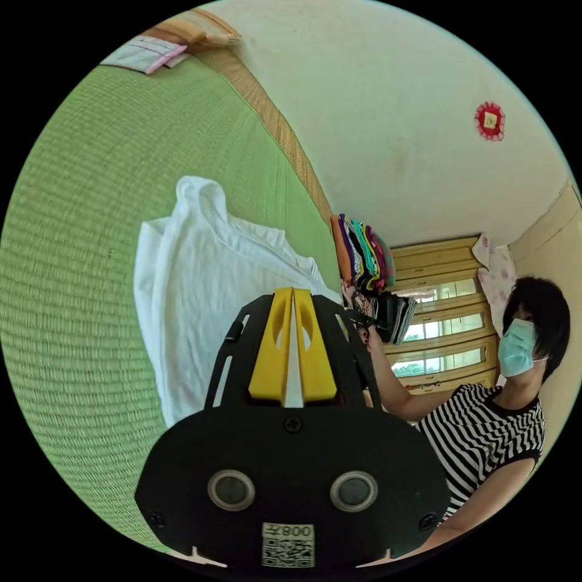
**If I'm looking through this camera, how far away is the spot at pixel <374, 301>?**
174.7 cm

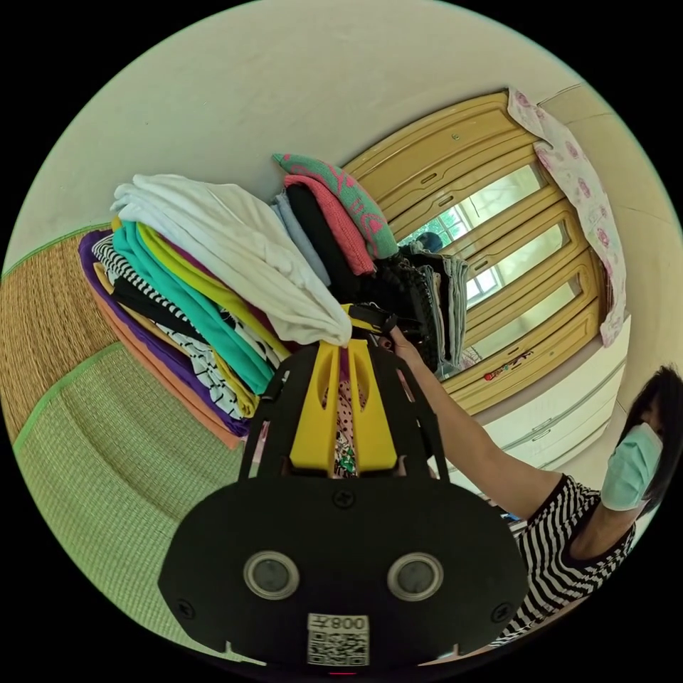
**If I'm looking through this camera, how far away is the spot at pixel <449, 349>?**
96.6 cm

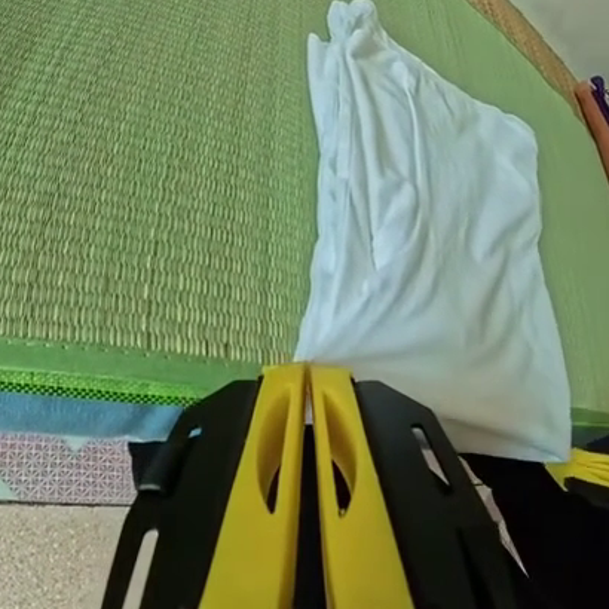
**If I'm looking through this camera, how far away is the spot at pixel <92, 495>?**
79.4 cm

